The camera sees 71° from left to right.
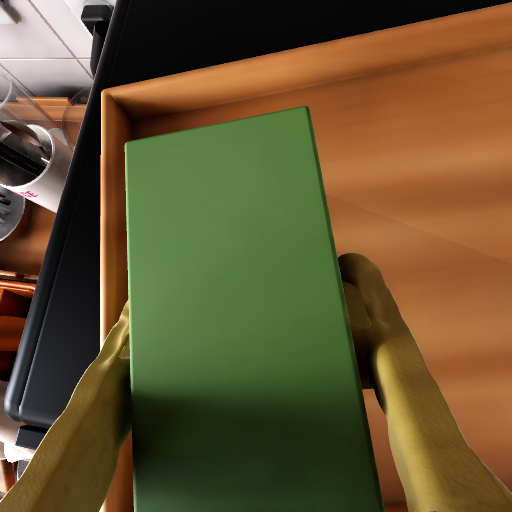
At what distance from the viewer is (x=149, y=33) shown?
0.270m

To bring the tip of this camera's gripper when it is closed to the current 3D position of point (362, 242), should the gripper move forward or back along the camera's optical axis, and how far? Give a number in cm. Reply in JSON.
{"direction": "forward", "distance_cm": 6.5}

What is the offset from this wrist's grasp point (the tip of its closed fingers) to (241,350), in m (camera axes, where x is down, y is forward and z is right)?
(0.006, -0.044, -0.003)

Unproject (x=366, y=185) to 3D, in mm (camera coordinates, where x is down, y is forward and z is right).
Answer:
(-41, 208, 64)

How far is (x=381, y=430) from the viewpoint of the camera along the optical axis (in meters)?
0.176

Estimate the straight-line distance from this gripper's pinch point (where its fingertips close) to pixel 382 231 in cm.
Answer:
10.2

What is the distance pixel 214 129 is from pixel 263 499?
9.9 cm

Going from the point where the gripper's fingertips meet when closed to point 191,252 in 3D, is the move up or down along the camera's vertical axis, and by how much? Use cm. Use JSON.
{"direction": "up", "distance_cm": 1.9}

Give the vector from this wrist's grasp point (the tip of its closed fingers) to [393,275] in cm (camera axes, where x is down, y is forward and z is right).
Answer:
(-0.8, 5.9, 7.5)

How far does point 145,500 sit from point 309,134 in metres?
0.104

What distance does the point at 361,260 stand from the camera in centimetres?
11.8

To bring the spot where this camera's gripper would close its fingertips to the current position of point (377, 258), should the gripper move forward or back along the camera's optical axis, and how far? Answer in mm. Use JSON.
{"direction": "forward", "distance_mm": 62}

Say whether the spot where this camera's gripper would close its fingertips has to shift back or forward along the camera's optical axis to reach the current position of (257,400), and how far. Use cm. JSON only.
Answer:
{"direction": "back", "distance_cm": 4.7}

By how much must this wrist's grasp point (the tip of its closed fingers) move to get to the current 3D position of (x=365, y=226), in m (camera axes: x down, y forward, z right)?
(-0.035, 0.067, 0.063)

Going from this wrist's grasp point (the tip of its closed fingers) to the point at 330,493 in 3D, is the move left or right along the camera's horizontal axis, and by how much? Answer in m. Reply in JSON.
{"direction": "right", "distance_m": 0.018}

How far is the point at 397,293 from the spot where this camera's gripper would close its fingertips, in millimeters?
95

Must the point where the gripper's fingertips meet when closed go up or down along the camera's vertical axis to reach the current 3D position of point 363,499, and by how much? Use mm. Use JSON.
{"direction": "down", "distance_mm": 36}

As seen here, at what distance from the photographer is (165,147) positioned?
109 mm

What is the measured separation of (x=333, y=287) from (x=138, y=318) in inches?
2.08

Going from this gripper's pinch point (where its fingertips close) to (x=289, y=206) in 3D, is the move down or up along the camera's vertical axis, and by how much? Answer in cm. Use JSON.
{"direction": "up", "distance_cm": 3.2}
